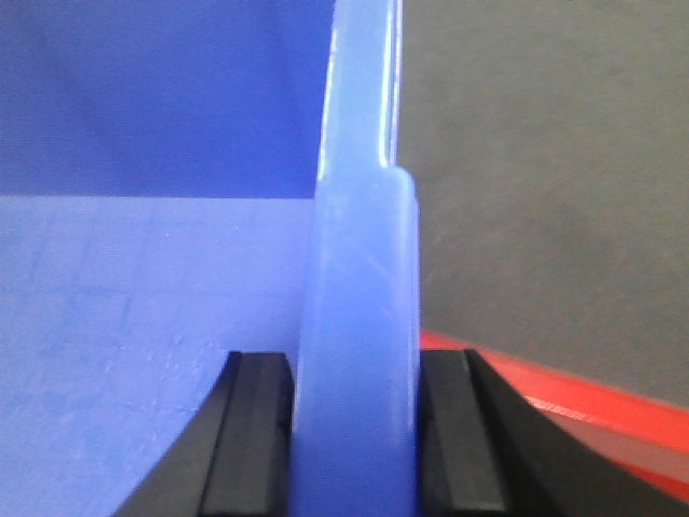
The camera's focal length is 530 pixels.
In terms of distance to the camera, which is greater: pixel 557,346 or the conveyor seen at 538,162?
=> conveyor seen at 538,162
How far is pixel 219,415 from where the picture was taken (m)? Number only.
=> 0.087
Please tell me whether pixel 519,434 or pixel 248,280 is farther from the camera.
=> pixel 248,280
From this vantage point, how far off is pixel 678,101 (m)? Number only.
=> 0.506
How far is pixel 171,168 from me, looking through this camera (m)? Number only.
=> 0.291
